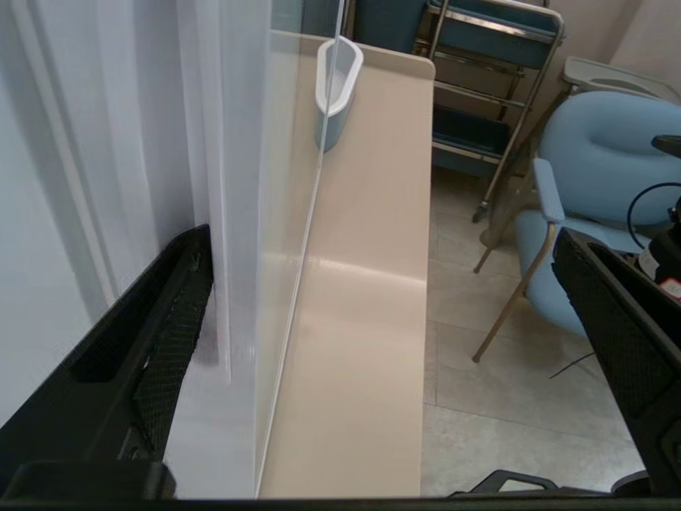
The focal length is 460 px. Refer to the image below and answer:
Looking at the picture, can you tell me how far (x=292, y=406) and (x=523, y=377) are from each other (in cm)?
134.0

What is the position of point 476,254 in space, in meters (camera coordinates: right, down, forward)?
(0.559, -0.005, 1.869)

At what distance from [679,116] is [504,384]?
958 mm

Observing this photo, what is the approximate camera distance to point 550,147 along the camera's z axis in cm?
136.2

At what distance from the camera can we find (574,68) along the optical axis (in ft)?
5.491

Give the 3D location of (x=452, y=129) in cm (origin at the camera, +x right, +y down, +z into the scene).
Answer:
(48.6, -54.8, 198.2)

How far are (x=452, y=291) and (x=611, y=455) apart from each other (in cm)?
71.5

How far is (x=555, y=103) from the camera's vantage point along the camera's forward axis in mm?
1761

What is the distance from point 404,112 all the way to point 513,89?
1.356 m

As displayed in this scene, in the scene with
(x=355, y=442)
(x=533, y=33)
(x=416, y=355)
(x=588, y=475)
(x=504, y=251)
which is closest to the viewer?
(x=355, y=442)

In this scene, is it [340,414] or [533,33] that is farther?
[533,33]

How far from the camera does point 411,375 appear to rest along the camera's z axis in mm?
385

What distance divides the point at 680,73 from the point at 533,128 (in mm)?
553

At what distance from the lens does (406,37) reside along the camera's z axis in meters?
1.477

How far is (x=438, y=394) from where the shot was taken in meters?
1.379

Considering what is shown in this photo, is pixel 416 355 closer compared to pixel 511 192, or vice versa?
pixel 416 355

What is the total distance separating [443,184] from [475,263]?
0.515 meters

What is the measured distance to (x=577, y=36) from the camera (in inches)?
71.67

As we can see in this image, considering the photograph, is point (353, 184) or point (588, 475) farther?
point (588, 475)

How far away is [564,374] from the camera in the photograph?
5.034 feet

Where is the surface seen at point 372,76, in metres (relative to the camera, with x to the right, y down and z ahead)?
(0.060, -0.329, 0.841)

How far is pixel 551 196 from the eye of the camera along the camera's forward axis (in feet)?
3.889

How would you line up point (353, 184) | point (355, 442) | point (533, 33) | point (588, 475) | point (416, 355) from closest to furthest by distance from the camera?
point (355, 442) < point (416, 355) < point (353, 184) < point (588, 475) < point (533, 33)
